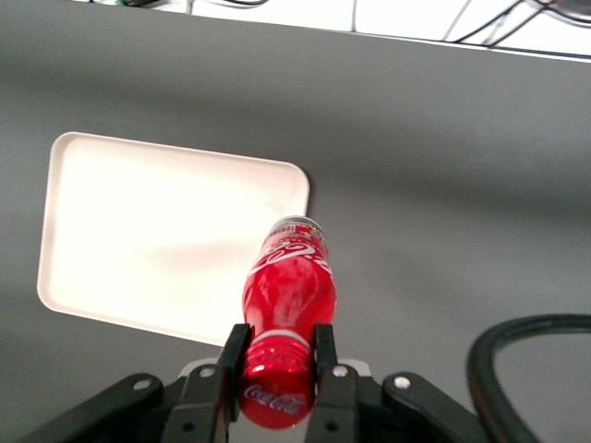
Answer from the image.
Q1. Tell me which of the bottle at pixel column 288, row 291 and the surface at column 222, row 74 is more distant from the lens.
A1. The surface at column 222, row 74

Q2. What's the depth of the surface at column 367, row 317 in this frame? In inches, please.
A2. 19.1 inches

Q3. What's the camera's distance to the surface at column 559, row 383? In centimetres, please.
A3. 46.6 centimetres

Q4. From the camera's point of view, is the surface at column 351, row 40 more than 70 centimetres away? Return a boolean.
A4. False

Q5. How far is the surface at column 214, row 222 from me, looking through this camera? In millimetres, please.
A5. 498 millimetres

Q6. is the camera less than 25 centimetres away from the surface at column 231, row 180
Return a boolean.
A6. False

